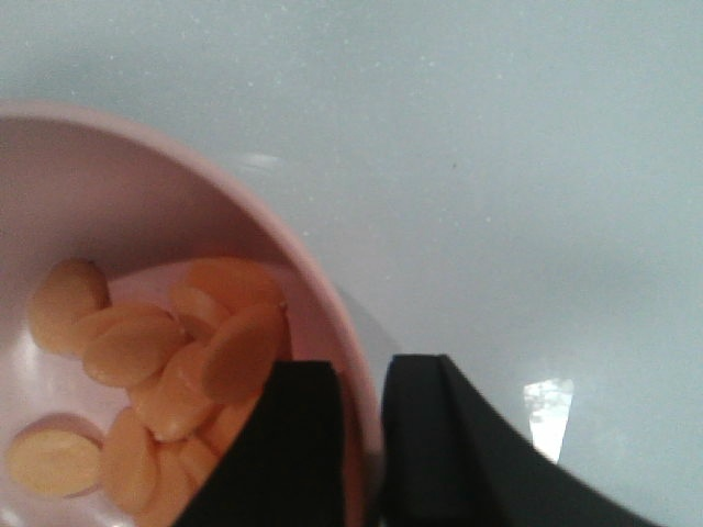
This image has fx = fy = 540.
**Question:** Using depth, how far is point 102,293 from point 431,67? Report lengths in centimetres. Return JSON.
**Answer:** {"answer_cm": 11.1}

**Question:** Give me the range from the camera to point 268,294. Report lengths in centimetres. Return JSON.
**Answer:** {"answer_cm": 14.2}

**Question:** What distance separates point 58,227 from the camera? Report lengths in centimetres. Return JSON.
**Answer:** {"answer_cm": 13.9}

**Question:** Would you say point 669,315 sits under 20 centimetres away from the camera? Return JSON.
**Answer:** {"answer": true}

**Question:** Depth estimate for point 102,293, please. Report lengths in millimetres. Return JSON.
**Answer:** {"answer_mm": 154}

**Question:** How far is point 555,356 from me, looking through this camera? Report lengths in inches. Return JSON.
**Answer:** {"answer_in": 5.9}

